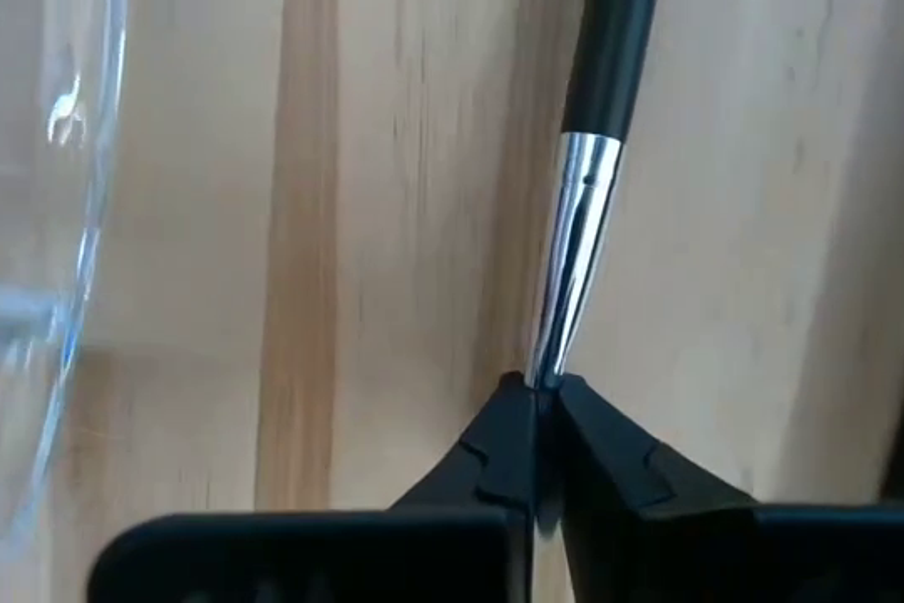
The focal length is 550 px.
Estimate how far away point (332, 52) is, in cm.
10.3
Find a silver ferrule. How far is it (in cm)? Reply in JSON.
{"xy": [591, 151], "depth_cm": 9.5}
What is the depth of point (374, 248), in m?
0.109
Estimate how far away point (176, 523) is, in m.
0.035
